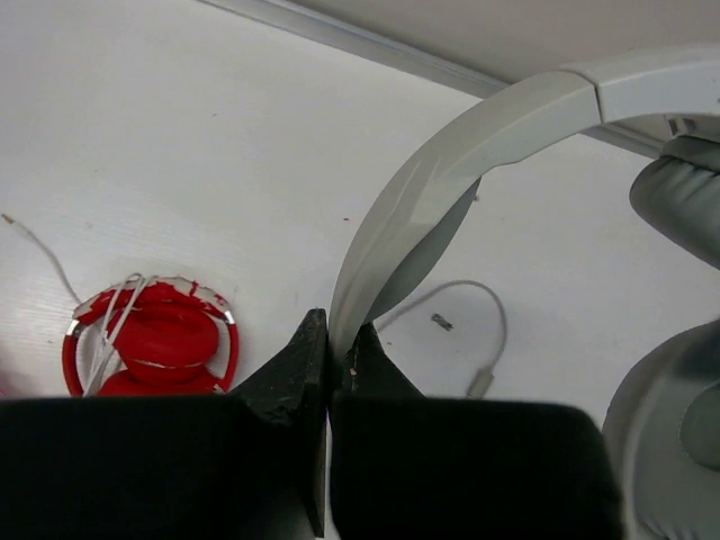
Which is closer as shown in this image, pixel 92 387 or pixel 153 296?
pixel 92 387

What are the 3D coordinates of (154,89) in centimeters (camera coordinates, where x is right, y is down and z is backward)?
(-22.0, -19.8, -47.0)

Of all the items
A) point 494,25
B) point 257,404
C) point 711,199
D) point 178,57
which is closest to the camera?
point 257,404

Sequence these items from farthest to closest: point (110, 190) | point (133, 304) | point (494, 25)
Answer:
point (494, 25)
point (110, 190)
point (133, 304)

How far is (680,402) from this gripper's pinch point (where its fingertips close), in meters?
0.121

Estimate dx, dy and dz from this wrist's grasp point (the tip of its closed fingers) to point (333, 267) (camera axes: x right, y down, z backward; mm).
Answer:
(-24, -24, -346)

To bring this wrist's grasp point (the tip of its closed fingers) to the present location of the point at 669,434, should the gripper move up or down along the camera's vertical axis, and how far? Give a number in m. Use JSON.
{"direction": "down", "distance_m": 0.039}

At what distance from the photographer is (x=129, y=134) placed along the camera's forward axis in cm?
45.5

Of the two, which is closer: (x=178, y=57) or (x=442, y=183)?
(x=442, y=183)

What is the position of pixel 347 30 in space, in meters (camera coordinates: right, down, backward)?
(-0.017, -0.310, -0.560)

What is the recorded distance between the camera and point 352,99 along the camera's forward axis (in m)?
0.539

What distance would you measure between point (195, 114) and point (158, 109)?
0.037m

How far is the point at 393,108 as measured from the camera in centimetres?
55.4

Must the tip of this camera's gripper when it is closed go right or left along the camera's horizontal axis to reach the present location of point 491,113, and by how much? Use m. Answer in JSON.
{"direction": "right", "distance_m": 0.035}

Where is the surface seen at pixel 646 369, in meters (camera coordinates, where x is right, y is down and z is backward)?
(0.110, 0.037, -0.168)

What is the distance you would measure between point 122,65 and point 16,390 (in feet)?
1.107

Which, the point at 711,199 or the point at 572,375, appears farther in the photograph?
the point at 572,375

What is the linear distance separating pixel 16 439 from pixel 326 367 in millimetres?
78

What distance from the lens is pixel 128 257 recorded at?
0.435 metres

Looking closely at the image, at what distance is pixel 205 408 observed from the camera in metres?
0.038

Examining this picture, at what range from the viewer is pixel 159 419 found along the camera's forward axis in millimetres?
34

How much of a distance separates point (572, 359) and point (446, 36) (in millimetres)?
448

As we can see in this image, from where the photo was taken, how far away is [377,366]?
9.8 centimetres

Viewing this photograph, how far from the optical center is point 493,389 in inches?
20.82

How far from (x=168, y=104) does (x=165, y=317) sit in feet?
0.780

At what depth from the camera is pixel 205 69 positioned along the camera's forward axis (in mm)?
490

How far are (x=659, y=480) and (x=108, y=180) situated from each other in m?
0.488
